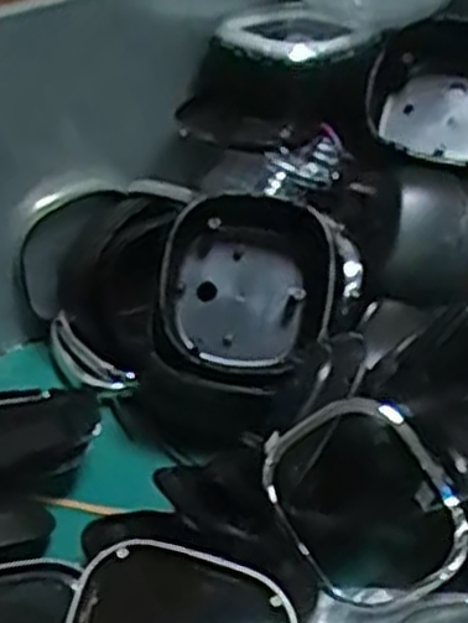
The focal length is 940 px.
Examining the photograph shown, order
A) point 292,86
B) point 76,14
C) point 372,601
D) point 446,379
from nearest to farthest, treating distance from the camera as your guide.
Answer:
point 372,601
point 446,379
point 76,14
point 292,86

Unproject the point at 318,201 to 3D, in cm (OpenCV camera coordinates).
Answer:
(7.8, -10.1, 91.3)

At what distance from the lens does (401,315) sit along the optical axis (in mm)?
797

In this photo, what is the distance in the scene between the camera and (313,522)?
68.1 centimetres

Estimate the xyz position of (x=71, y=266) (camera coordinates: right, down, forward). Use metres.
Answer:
(-0.155, -0.042, 0.894)

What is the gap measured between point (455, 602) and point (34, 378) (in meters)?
0.49

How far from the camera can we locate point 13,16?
767 mm

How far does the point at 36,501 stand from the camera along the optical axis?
2.515ft

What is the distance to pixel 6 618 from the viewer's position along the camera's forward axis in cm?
61.4

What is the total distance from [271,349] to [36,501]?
0.24 metres

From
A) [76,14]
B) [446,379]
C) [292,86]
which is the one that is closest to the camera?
[446,379]

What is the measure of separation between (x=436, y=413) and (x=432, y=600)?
151 millimetres

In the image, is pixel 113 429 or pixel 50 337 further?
pixel 50 337

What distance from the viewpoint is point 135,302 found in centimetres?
90.3

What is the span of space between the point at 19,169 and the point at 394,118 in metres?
0.35

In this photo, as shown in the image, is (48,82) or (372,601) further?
(48,82)

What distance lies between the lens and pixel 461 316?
0.66 metres

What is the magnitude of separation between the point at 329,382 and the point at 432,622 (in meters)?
0.18

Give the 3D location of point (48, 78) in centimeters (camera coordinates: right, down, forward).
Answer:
(-16.0, -19.9, 82.9)

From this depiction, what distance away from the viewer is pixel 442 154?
2.890 feet

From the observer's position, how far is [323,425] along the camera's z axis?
0.66 m

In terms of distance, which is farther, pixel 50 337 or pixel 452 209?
pixel 50 337

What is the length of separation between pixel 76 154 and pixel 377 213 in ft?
0.94
